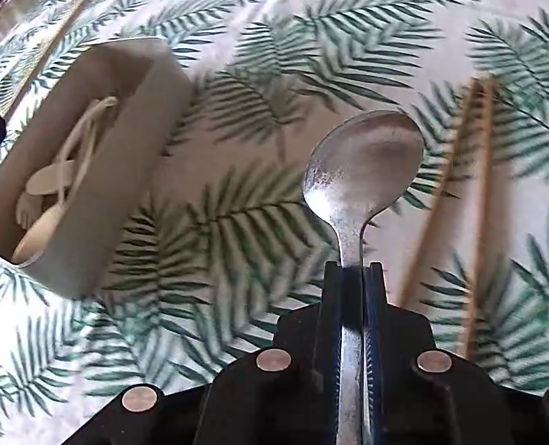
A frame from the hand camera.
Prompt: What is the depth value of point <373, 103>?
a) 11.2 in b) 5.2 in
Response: a) 11.2 in

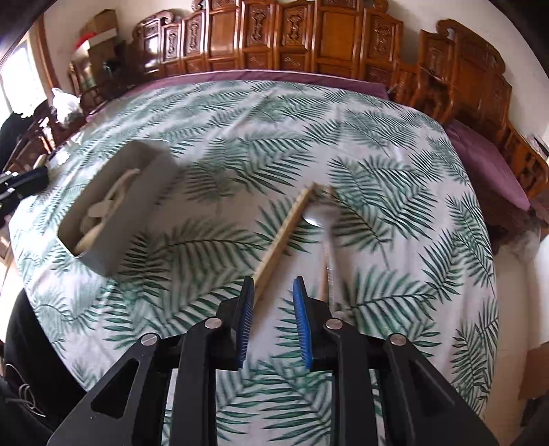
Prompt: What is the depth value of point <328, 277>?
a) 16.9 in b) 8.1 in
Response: b) 8.1 in

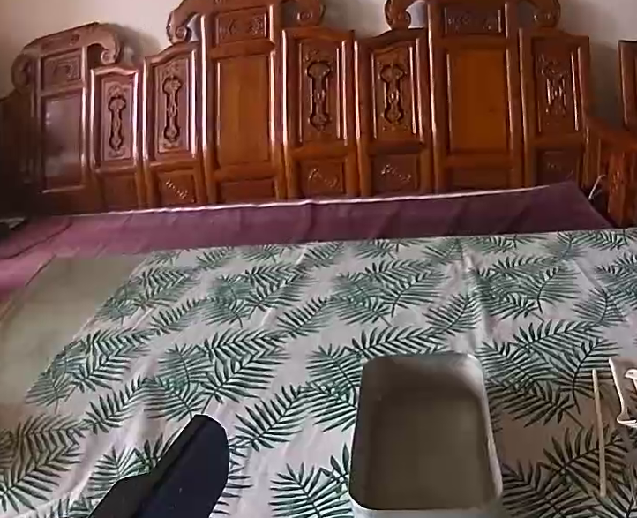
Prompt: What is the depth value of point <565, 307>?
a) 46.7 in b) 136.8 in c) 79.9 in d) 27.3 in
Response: d) 27.3 in

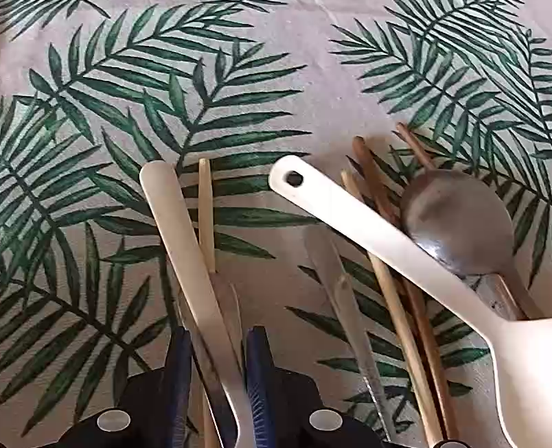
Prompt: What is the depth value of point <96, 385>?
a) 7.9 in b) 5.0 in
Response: b) 5.0 in

